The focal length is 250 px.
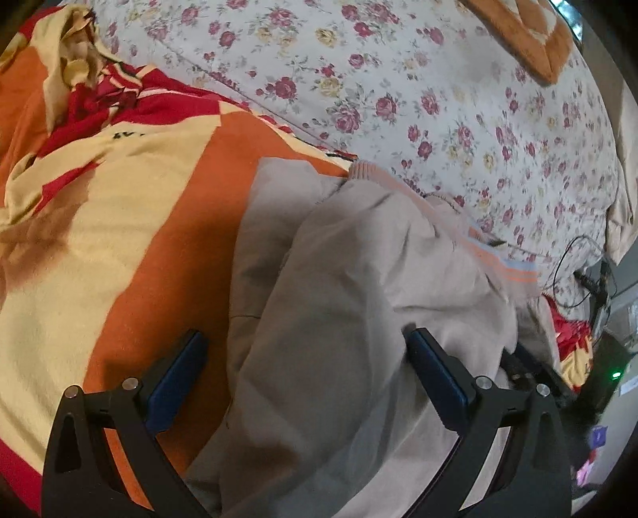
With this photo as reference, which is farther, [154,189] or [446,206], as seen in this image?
[446,206]

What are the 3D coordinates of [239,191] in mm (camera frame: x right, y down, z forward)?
(-47, -48, 161)

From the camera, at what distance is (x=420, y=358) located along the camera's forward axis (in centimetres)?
9.0

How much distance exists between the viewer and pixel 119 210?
4.33 inches

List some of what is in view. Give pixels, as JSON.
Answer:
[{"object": "beige garment", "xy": [359, 287]}, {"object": "black cable", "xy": [566, 259]}]

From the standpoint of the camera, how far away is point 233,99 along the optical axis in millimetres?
220

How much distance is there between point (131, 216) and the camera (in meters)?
0.11

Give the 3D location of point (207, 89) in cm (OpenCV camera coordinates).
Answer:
(-11.2, -19.3, 20.9)

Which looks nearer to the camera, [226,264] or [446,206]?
[226,264]

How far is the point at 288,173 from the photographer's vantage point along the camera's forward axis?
6.04 inches

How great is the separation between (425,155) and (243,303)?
0.27 m

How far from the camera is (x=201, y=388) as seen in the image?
9.5cm

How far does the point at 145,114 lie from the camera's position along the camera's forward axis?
0.17 m

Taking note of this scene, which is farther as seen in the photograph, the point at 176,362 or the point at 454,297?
the point at 454,297

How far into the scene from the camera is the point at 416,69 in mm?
201

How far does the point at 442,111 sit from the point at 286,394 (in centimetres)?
31.9

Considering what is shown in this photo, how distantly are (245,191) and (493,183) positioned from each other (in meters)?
0.33

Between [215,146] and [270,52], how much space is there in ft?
0.47
